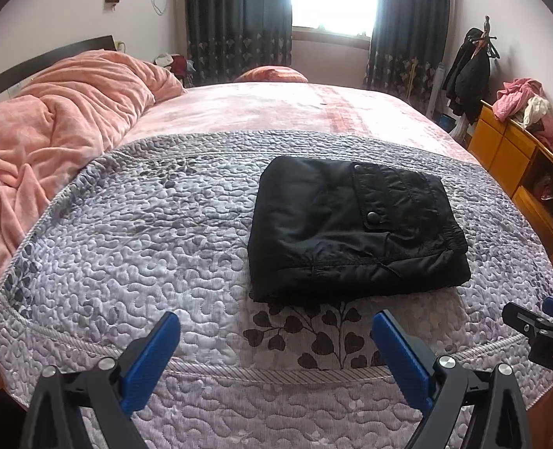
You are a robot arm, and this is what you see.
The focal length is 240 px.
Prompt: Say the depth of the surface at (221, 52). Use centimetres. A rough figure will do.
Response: About 231 centimeters.

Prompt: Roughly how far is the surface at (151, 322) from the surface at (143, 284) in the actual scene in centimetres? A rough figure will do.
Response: About 6 centimeters.

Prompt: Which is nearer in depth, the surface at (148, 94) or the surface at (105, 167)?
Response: The surface at (105, 167).

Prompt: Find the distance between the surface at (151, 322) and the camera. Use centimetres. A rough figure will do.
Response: About 26 centimeters.

